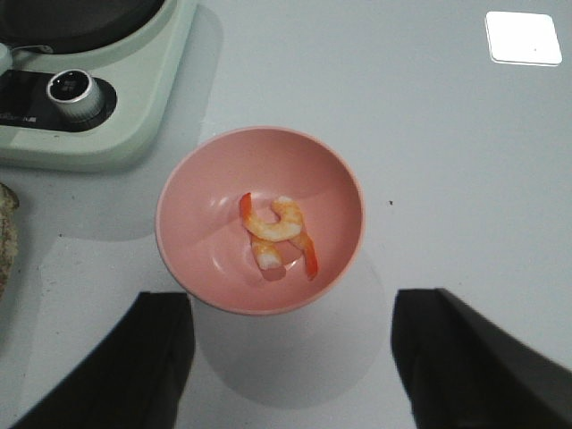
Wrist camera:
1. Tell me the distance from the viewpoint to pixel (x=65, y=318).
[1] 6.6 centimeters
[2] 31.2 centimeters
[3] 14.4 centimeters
2
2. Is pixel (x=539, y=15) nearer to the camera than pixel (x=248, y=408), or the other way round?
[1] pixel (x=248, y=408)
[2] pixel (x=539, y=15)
1
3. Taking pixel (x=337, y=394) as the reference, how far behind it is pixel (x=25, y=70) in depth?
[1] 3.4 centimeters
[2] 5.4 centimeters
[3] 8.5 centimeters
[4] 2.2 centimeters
2
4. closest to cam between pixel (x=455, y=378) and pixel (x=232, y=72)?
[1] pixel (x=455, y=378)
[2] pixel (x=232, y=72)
1
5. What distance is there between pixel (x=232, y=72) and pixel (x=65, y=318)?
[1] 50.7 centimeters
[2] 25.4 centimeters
2
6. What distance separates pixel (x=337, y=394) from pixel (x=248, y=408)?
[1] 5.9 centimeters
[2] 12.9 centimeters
1
